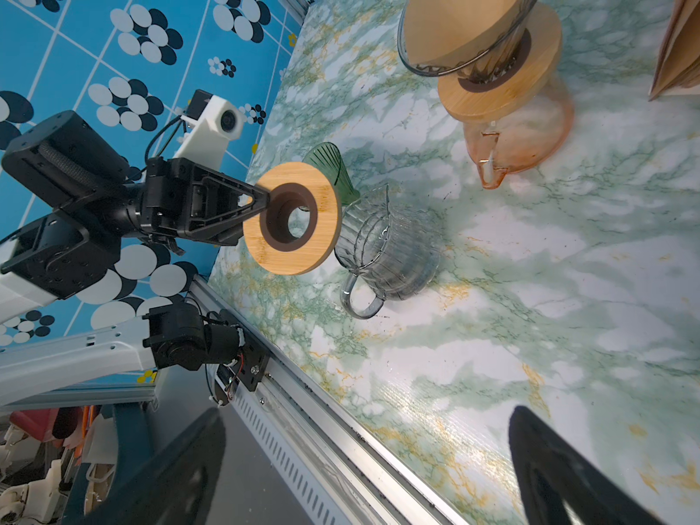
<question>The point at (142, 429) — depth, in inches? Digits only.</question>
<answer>28.0</answer>
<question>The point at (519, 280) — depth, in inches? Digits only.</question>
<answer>10.9</answer>
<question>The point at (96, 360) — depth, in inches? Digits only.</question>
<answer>16.6</answer>
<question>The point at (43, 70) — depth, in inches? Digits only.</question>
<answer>21.4</answer>
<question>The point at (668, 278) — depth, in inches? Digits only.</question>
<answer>8.2</answer>
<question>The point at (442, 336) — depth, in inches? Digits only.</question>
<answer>12.4</answer>
